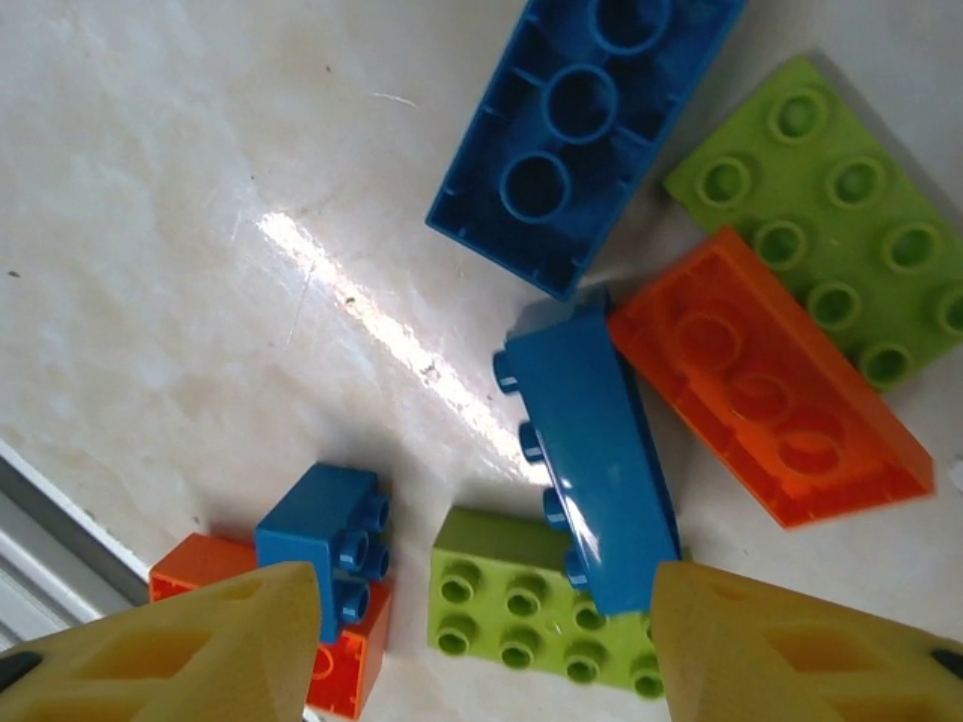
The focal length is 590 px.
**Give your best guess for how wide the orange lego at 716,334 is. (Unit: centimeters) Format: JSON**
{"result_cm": 3.2}

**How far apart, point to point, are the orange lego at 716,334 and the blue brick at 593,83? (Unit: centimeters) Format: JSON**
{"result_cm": 5.3}

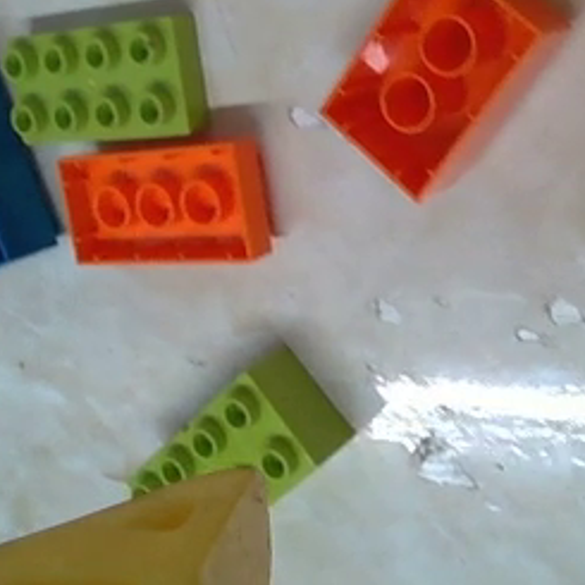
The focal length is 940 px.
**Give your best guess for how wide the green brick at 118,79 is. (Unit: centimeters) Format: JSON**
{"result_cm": 3.0}

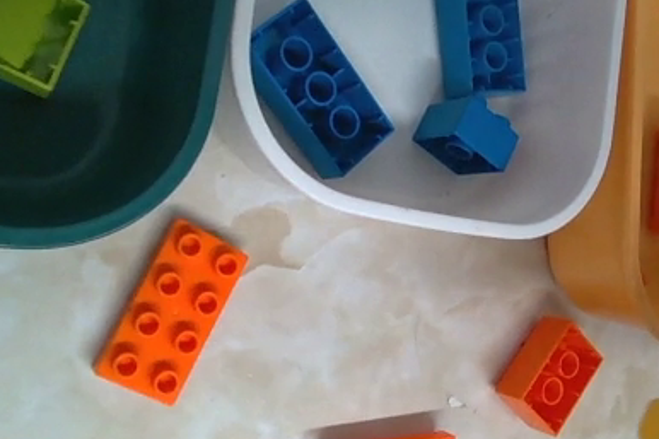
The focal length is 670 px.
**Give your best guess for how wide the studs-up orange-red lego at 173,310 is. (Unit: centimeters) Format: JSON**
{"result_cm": 3.1}

